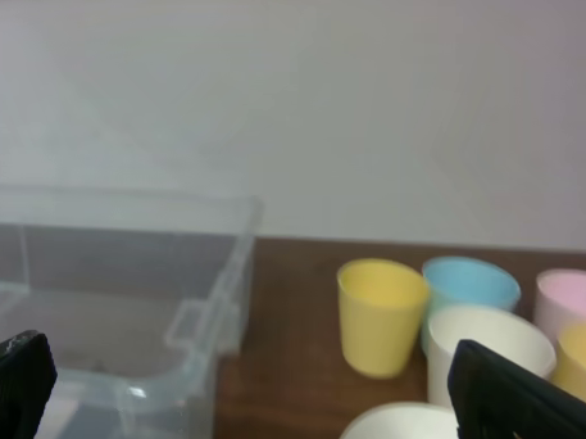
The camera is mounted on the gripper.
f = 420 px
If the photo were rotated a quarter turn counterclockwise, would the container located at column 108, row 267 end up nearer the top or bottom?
bottom
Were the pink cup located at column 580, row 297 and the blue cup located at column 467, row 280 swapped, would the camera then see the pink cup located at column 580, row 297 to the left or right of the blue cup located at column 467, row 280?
left
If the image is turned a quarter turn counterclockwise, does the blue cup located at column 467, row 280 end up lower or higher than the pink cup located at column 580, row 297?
lower
